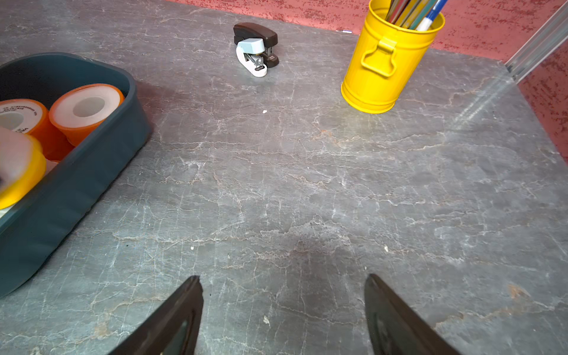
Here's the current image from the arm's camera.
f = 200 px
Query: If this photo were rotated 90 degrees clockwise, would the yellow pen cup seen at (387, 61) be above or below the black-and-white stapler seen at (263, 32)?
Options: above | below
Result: below
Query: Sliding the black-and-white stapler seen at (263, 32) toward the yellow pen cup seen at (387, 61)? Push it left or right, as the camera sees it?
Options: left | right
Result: right
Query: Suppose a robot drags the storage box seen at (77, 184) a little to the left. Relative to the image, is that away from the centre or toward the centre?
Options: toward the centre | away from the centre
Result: away from the centre
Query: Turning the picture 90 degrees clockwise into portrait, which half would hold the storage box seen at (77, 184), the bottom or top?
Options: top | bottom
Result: top
